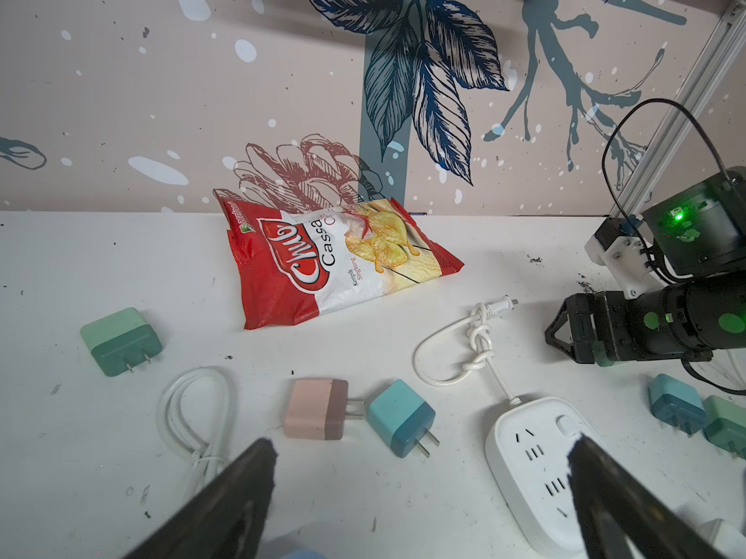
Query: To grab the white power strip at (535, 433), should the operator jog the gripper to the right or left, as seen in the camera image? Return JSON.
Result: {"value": "right"}
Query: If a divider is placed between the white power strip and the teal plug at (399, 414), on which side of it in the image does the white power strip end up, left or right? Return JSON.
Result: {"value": "right"}
